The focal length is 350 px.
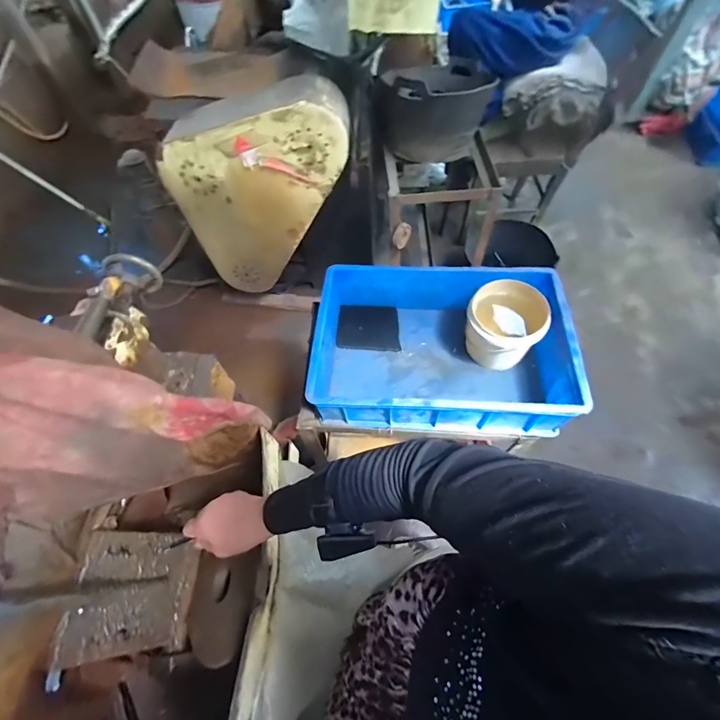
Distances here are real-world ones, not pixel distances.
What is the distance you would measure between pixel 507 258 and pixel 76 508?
1807mm

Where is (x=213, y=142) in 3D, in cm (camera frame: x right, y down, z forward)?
(-41.7, -62.1, 99.9)

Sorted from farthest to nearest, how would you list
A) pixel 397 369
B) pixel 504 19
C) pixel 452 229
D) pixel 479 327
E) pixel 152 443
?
pixel 452 229, pixel 504 19, pixel 397 369, pixel 479 327, pixel 152 443

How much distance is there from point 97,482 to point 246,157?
944mm

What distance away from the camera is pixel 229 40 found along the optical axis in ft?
4.605

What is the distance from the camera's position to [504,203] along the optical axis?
2.092 m

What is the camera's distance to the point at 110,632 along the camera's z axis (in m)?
0.469

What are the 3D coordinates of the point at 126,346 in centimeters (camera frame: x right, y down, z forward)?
(-43.2, -2.5, 64.8)

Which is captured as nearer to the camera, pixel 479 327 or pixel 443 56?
pixel 479 327

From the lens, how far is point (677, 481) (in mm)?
1365

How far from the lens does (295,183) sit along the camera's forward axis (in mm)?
1103

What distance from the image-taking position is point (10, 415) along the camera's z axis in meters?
0.426

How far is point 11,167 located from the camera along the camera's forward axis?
6.224ft

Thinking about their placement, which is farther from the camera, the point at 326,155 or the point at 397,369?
the point at 326,155

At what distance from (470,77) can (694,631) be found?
1.730 meters

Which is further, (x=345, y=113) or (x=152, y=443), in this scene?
(x=345, y=113)

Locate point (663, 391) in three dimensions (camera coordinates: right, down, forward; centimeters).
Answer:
(126.3, 13.2, 146.1)

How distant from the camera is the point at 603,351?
158.3cm

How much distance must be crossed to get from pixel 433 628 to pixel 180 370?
73.0cm

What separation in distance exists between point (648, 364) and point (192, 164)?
6.154ft

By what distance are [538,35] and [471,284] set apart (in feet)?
3.619

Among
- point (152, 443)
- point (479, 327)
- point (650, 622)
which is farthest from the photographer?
point (479, 327)

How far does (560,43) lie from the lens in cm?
134.9
